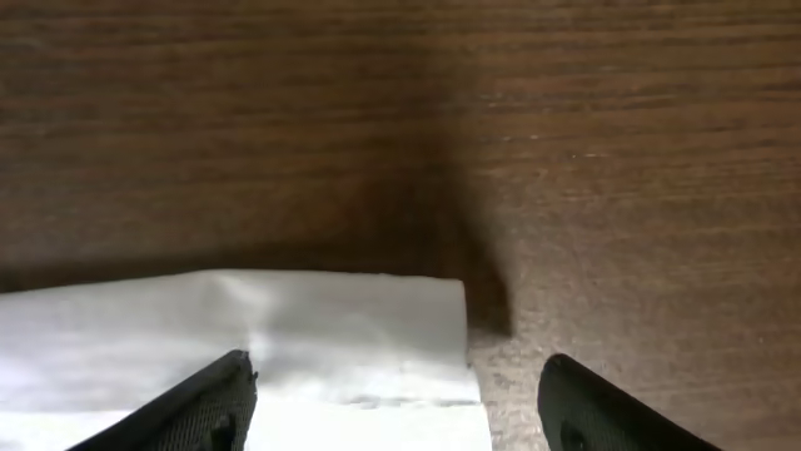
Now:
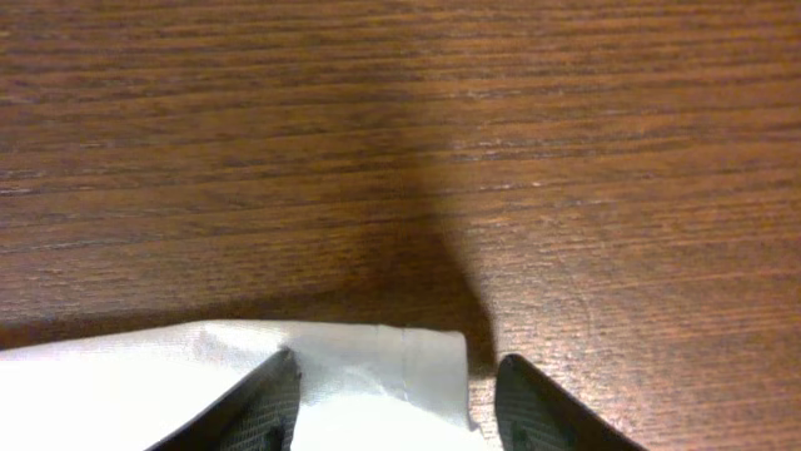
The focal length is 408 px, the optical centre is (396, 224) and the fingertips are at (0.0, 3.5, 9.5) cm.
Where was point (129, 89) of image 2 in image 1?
[144, 36]
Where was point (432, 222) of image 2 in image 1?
[434, 172]
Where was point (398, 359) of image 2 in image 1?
[398, 308]
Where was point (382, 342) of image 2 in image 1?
[382, 292]
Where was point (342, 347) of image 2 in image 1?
[342, 298]
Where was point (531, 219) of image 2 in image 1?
[528, 171]
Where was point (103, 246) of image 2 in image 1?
[117, 189]
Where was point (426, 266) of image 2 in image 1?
[428, 215]
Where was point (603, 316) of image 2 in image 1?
[594, 266]
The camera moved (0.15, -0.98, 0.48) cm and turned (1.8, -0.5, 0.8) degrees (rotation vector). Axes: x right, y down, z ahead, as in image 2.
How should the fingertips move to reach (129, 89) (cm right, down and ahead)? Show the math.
Match in image 1: (144, 36)
Lens distortion: small
Corrected for the turn = (144, 36) rotated by (-1.8, 0.5, -0.8) degrees = (150, 56)
Parallax in y = 56 - 89 = -33 px
Pixels from centre = 56 - 224 = -168 px
Depth = (focal length * move down - pixels from centre * move ahead) / parallax = (408 * (-0.98) - (-168) * 0.48) / (-33) = (-399.84 - (-80.64)) / (-33) = -319.2 / (-33) = 9.7 cm
Right of the camera = (x - centre x) * depth / focal length = (129 - 396) * 9.7 / 408 = -6.3 cm
Down from the camera = (y - centre y) * depth / focal length = (89 - 224) * 9.7 / 408 = -3.2 cm
From the fingertips = (right, down, depth) - fingertips = (-6.3, -3.2, 9.7) - (0.0, 3.5, 9.5) = (-6.3, -6.7, 0.2) cm
Would closing now pinch that exact spot? no
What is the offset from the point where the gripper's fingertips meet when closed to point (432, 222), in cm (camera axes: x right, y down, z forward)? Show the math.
Match in image 1: (434, 172)
Lens distortion: small
Corrected for the turn = (434, 172) rotated by (-1.8, 0.5, -0.8) degrees = (437, 184)
Parallax in y = 184 - 222 = -38 px
Pixels from centre = 184 - 224 = -40 px
Depth = (focal length * move down - pixels from centre * move ahead) / parallax = (408 * (-0.98) - (-40) * 0.48) / (-38) = (-399.84 - (-19.2)) / (-38) = -380.64 / (-38) = 10.0 cm
Right of the camera = (x - centre x) * depth / focal length = (432 - 396) * 10.0 / 408 = 0.9 cm
Down from the camera = (y - centre y) * depth / focal length = (222 - 224) * 10.0 / 408 = 0.0 cm
From the fingertips = (right, down, depth) - fingertips = (0.9, 0.0, 10.0) - (0.0, 3.5, 9.5) = (0.9, -3.5, 0.5) cm
Would closing now pinch that exact spot? no
